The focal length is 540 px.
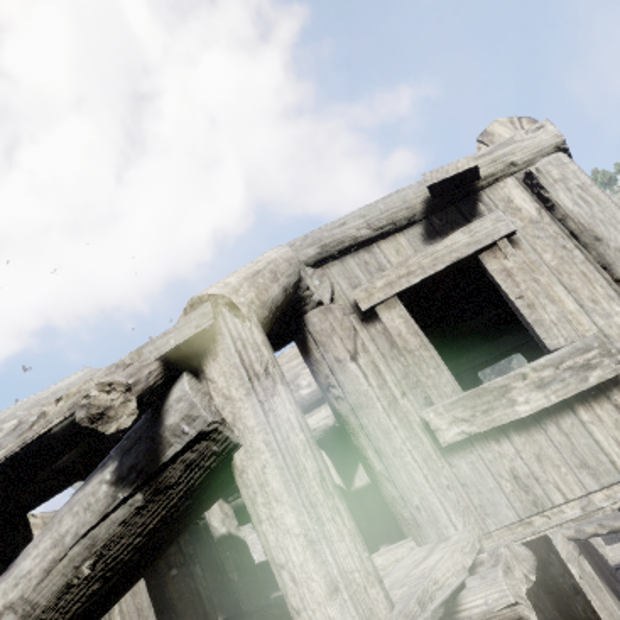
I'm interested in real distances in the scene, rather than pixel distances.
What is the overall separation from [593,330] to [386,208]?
1.90 m

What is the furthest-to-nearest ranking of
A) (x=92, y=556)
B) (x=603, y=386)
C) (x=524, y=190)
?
(x=524, y=190) → (x=603, y=386) → (x=92, y=556)

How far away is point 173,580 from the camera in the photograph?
4.69 metres

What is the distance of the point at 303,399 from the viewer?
7.34 m

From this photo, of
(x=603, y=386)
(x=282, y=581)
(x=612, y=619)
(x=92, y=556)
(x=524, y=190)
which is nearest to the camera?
(x=282, y=581)

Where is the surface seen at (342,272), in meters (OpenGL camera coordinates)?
(0.27, 0.32, -5.05)

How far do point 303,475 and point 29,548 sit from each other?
1614 millimetres

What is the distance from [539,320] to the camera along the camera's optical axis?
14.0 feet

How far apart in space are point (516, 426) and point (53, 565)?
10.8ft

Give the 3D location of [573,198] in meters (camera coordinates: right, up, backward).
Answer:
(1.92, 0.80, -4.34)

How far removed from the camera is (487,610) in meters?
2.67

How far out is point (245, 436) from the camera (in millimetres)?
2422

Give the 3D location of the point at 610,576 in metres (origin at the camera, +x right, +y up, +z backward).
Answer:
(10.39, -9.39, -19.25)

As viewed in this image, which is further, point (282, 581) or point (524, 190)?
point (524, 190)

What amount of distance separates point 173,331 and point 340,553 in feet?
4.11

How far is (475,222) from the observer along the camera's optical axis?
4.58 m

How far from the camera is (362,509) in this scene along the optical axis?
36.4 ft

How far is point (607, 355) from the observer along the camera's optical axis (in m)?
3.99

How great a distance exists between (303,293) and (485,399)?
1.73 meters

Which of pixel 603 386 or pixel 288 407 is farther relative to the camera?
pixel 603 386

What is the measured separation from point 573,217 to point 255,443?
3.16m

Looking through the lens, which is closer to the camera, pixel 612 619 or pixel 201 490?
pixel 201 490

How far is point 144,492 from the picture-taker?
7.93ft
